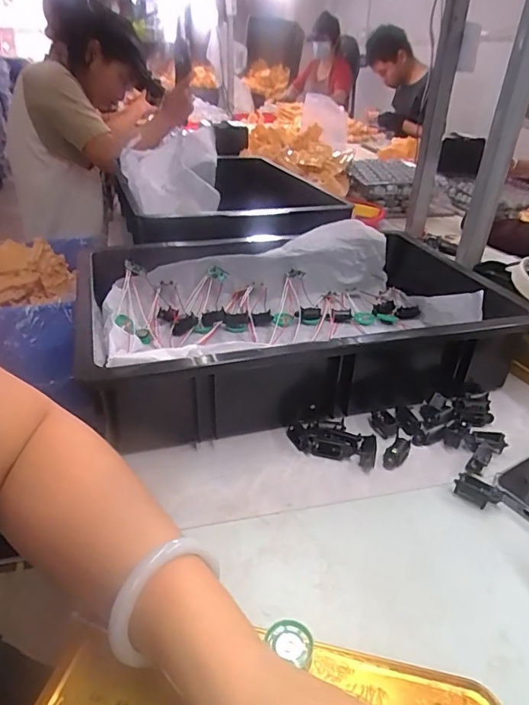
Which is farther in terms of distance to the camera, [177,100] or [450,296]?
[177,100]

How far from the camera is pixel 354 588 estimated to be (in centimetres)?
32.6

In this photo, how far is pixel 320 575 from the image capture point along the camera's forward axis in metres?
0.334

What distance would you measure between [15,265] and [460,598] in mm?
1025

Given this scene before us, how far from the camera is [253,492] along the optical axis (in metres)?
0.401

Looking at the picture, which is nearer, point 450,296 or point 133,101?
point 450,296

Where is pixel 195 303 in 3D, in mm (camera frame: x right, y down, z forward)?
(-93, -65, 679)

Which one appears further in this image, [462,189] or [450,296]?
[462,189]

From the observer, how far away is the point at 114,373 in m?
0.386

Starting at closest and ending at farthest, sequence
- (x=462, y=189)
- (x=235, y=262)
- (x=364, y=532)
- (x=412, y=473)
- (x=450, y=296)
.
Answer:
(x=364, y=532) < (x=412, y=473) < (x=450, y=296) < (x=235, y=262) < (x=462, y=189)

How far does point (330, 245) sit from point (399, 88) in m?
2.154

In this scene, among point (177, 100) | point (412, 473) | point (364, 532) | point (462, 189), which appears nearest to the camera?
point (364, 532)

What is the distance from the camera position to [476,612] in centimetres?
31.0

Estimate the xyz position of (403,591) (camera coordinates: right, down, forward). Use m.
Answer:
(0.093, 0.161, 0.324)

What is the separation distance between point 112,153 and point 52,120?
16.4 centimetres

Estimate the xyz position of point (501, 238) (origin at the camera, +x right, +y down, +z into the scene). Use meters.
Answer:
(0.476, -0.227, 1.002)

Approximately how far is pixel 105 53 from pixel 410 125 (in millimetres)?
1540

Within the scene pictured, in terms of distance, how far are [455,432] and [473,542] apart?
12.1 centimetres

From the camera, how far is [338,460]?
1.422 ft

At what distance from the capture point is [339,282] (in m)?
0.725

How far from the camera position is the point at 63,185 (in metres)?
1.324

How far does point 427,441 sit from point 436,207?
35.34 inches

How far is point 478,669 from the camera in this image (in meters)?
0.276
